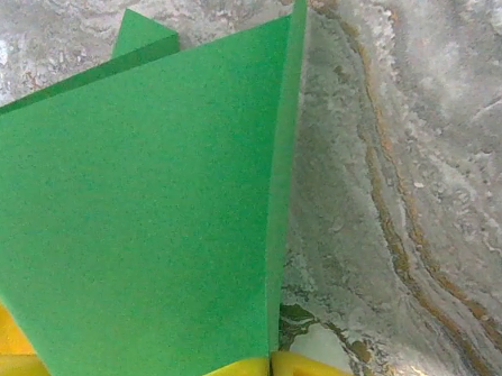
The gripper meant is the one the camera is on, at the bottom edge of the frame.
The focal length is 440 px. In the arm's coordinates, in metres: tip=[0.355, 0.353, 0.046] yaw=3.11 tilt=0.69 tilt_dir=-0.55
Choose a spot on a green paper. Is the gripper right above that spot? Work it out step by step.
Green paper: at (116, 200)
Going straight down, the gripper lands at: (328, 335)
Offset right in the picture ≈ -0.028 m
Offset up in the picture ≈ 0.038 m
Picture right, in the arm's axes = (cos(yaw), sin(yaw)) = (cos(3.11), sin(3.11)) = (-1.000, 0.032)
Picture up, in the arm's axes = (-sin(yaw), cos(yaw)) = (-0.032, -1.000)
Move = offset right × picture right + offset up × picture up = -0.028 × (-1.000, 0.032) + 0.038 × (-0.032, -1.000) = (0.027, -0.039) m
Target = tip + move = (0.355, 0.353) + (0.027, -0.039) = (0.382, 0.314) m
Distance to move = √(0.027² + (-0.039)²) = 0.047 m
Lined up (within 0.02 m)? 0.047 ≥ 0.02, so no
